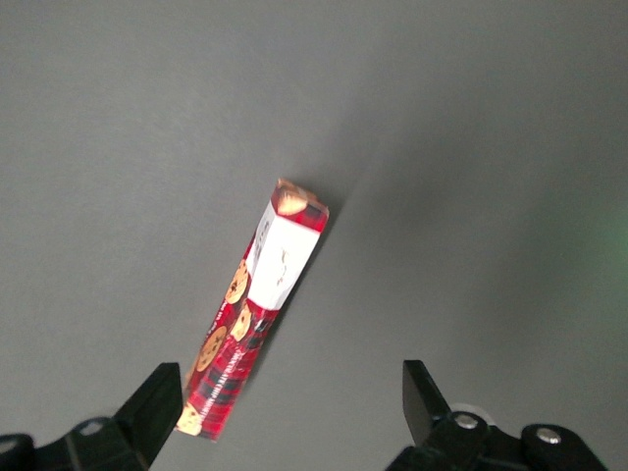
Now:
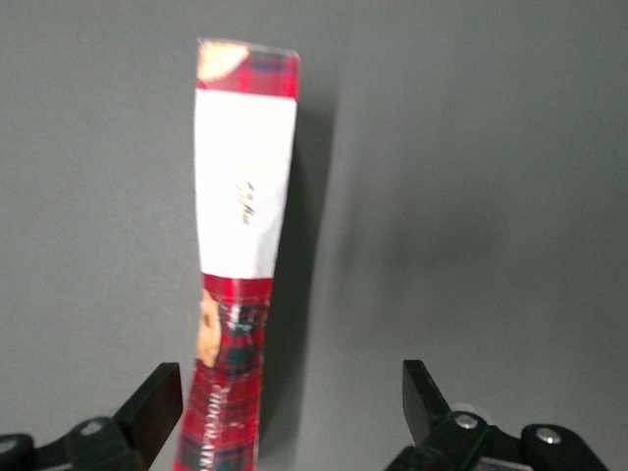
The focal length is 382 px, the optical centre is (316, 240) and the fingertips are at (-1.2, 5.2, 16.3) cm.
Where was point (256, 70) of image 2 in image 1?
[307, 215]
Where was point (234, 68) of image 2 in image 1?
[296, 212]
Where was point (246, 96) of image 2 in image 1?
[298, 227]
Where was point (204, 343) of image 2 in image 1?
[237, 329]
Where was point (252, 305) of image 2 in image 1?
[268, 320]
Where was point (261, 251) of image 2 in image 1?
[279, 299]
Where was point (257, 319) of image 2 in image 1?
[267, 326]
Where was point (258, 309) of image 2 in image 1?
[269, 322]
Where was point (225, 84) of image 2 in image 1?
[290, 217]
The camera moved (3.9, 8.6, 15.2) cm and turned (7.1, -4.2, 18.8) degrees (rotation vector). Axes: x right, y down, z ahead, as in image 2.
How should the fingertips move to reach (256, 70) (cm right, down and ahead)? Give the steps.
In image 1: (307, 215)
Lens distortion: small
Without the rotation = (307, 215) rotated by (-7.1, 4.2, -18.8) degrees = (335, 261)
Disparity in y = 261 - 70 = 191 px
Pixels from centre = 261 - 240 = 21 px
Depth = (focal length * move down - pixels from centre * move ahead) / disparity = (382 * 8.6 - 21 * 15.2) / 191 = (3285.2 - 319.2) / 191 = 2966 / 191 = 15.5 cm
Right of the camera = (x - centre x) * depth / focal length = (256 - 316) * 15.5 / 382 = -2.4 cm
Down from the camera = (y - centre y) * depth / focal length = (70 - 240) * 15.5 / 382 = -6.9 cm
From the fingertips = (right, down, depth) - fingertips = (-2.4, -6.9, 15.5) - (-1.2, 5.2, 16.3) = (-1.2, -12.1, -0.8) cm
Is that point where the fingertips would close? no
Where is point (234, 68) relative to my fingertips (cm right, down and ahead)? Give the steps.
In image 1: (296, 212)
Lens distortion: small
Without the rotation = (296, 212) rotated by (-7.1, 4.2, -18.8) degrees = (323, 262)
Disparity in y = 262 - 68 = 194 px
Pixels from centre = 262 - 240 = 22 px
Depth = (focal length * move down - pixels from centre * move ahead) / disparity = (382 * 8.6 - 22 * 15.2) / 194 = (3285.2 - 334.4) / 194 = 2950.8 / 194 = 15.2 cm
Right of the camera = (x - centre x) * depth / focal length = (234 - 316) * 15.2 / 382 = -3.3 cm
Down from the camera = (y - centre y) * depth / focal length = (68 - 240) * 15.2 / 382 = -6.8 cm
From the fingertips = (right, down, depth) - fingertips = (-3.3, -6.8, 15.2) - (-1.2, 5.2, 16.3) = (-2.1, -12.0, -1.1) cm
Is that point where the fingertips would close? no
